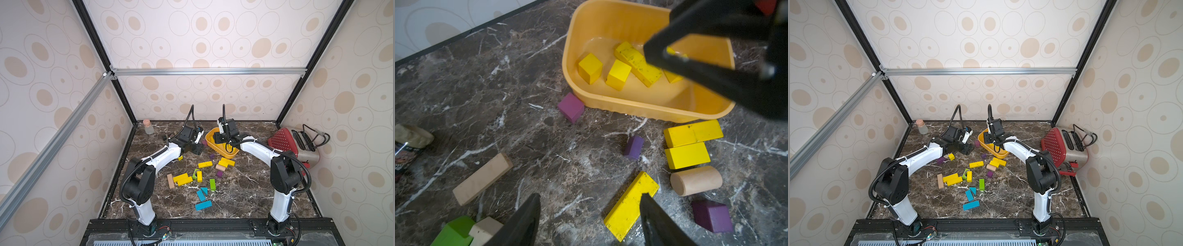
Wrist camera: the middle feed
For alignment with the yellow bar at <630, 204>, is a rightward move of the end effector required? Yes.
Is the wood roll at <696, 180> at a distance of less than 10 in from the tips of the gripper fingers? Yes.
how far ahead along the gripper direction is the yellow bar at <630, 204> Roughly 6.2 cm.
